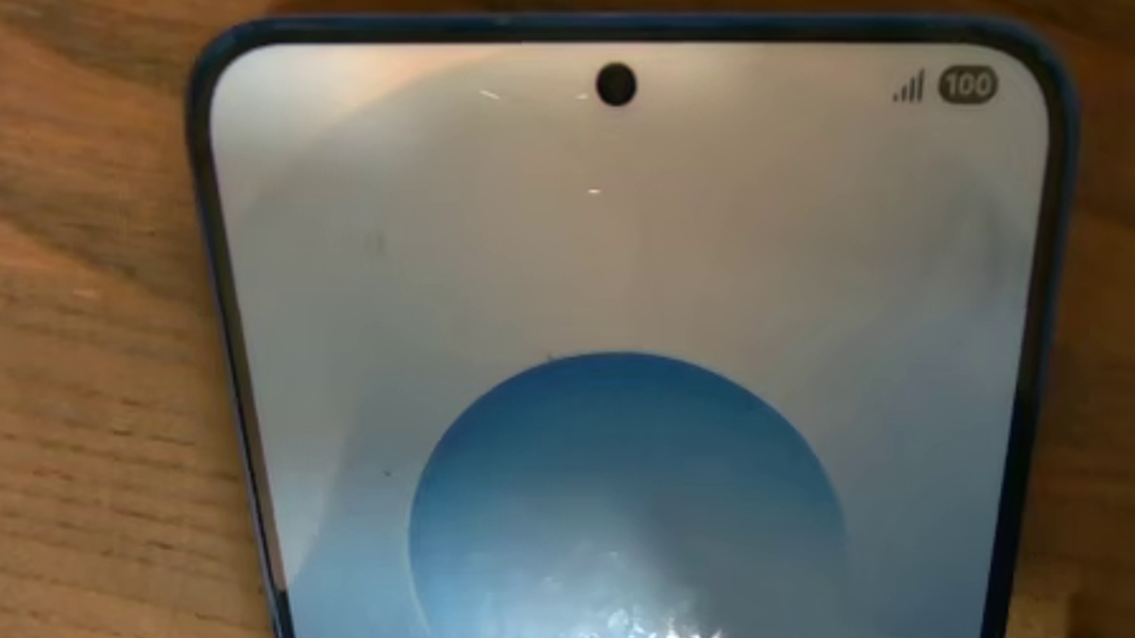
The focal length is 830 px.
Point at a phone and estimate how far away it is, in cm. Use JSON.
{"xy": [637, 254], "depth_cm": 7.6}
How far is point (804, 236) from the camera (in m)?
0.075
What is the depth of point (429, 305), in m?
0.078
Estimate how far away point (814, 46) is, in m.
0.070
